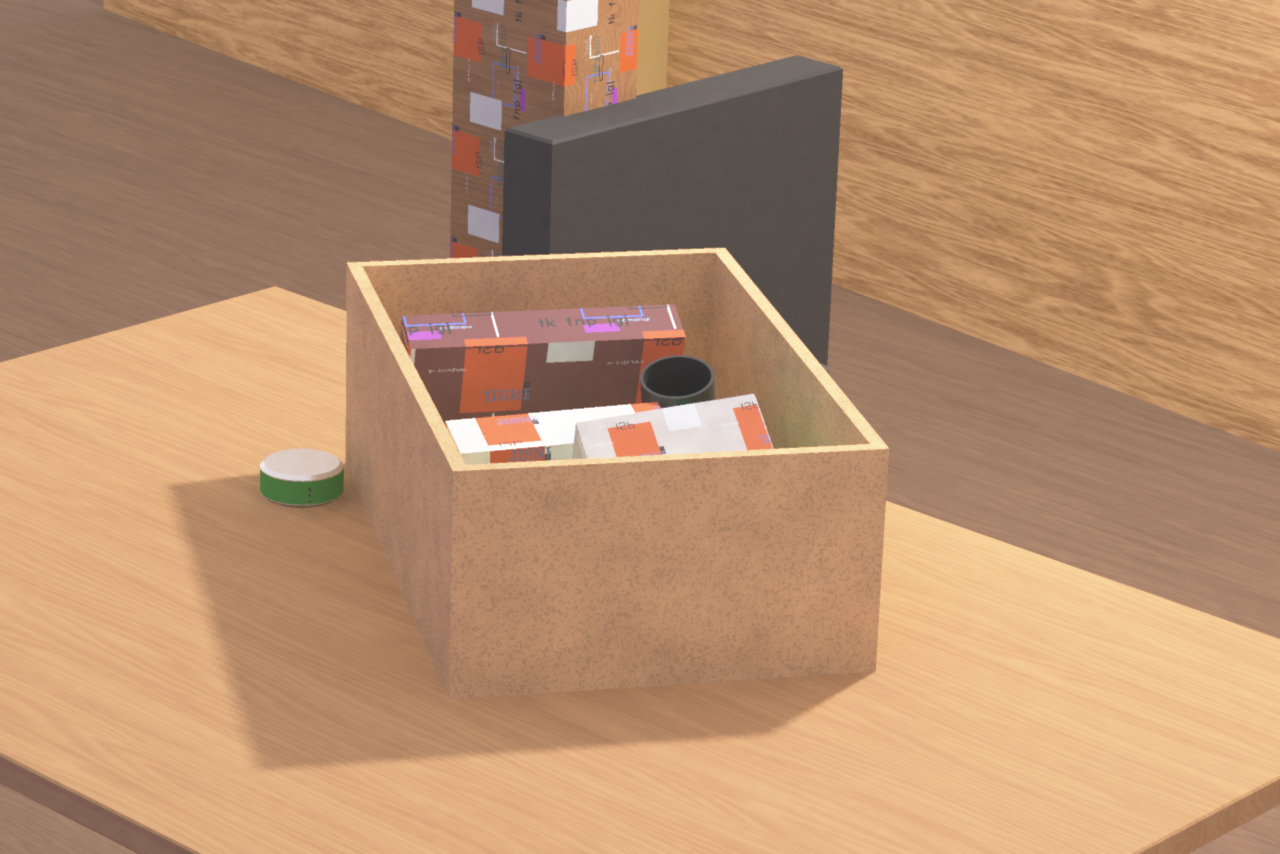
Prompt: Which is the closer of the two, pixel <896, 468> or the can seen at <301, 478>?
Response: The can seen at <301, 478>.

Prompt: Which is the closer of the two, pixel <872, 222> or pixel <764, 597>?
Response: Pixel <764, 597>.

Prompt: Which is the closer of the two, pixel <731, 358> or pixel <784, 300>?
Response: Pixel <731, 358>.

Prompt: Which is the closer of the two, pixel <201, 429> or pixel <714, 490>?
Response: Pixel <714, 490>.

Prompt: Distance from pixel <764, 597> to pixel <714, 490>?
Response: 0.12 m.

